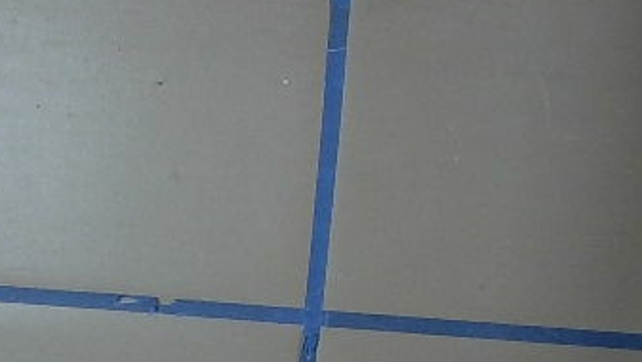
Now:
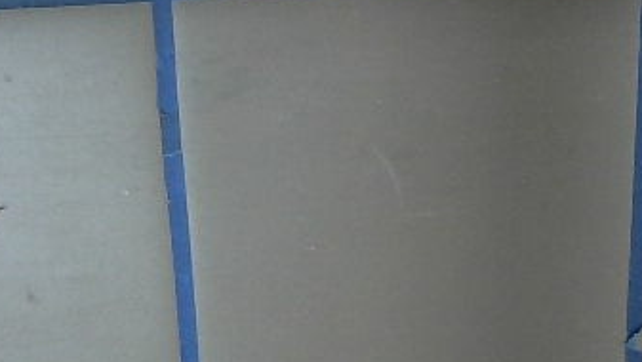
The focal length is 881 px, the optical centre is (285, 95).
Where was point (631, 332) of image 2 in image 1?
out of view
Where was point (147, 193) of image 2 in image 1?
[305, 85]
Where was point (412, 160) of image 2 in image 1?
[565, 82]
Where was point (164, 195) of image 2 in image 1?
[321, 88]
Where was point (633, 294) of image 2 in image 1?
out of view
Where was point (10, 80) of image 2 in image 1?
out of view
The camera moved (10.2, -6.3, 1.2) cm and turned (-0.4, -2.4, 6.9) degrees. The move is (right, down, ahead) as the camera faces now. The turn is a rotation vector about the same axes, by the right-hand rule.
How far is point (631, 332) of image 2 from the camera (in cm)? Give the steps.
Match in image 1: out of view, so can't triangulate
Depth by eye: about 47.1 cm
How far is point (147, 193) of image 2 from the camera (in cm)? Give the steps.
Match in image 1: (305, 85)
Lens distortion: small
With the camera's turn undone = (305, 85) rotated by (0.4, 2.4, -6.9) degrees = (340, 74)
Parallax in x = 340 - 147 = 193 px
Pixels from centre = 340 - 285 = 55 px
Depth = (focal length * move right - pixels from centre * move ahead) / parallax = (881 * 10.2 - 55 * 1.2) / 193 = (8986.2 - 66) / 193 = 8920.2 / 193 = 46.2 cm
